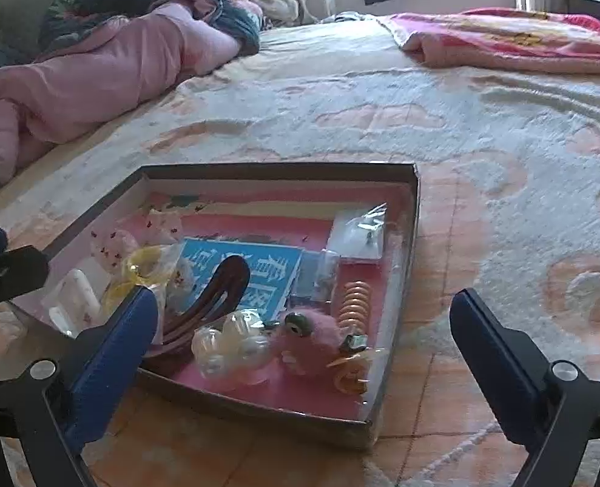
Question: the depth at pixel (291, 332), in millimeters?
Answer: about 184 millimeters

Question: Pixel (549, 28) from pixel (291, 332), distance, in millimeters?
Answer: about 1292 millimeters

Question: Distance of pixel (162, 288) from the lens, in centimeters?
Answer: about 23.2 centimeters

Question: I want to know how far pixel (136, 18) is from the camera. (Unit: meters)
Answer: about 0.744 meters

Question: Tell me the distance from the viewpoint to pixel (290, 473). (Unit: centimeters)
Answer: about 15.5 centimeters

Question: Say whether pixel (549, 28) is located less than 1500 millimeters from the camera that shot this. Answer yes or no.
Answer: yes

